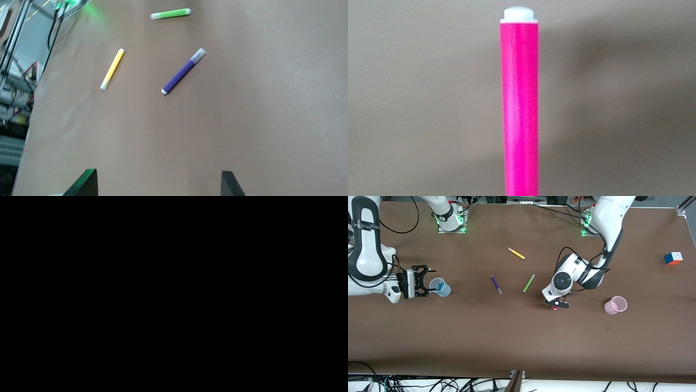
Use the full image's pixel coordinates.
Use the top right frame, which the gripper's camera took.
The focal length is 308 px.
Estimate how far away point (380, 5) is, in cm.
20.9
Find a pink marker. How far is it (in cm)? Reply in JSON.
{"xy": [521, 124], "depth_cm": 12.9}
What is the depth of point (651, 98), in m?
0.213
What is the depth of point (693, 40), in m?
0.196
